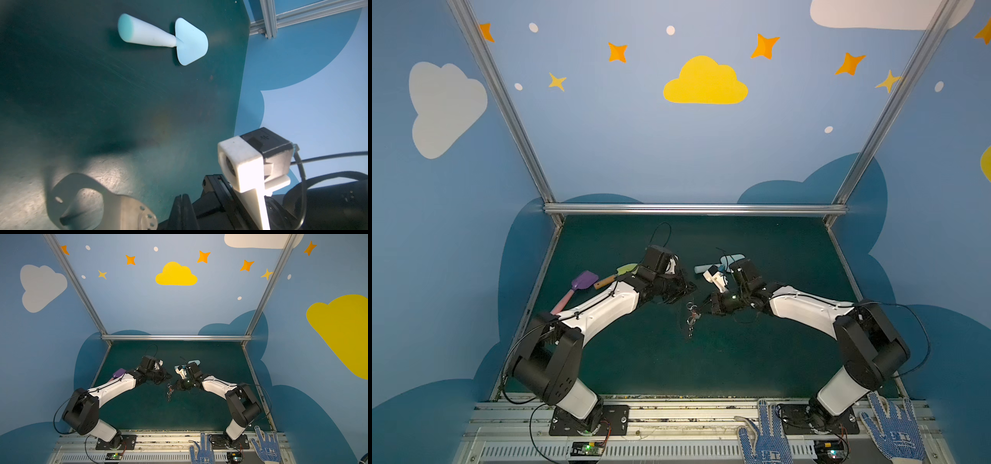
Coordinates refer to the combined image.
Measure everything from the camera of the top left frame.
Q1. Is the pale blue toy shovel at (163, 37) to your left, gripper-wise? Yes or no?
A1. Yes

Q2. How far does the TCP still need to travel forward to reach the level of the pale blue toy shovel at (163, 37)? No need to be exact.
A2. 17 cm

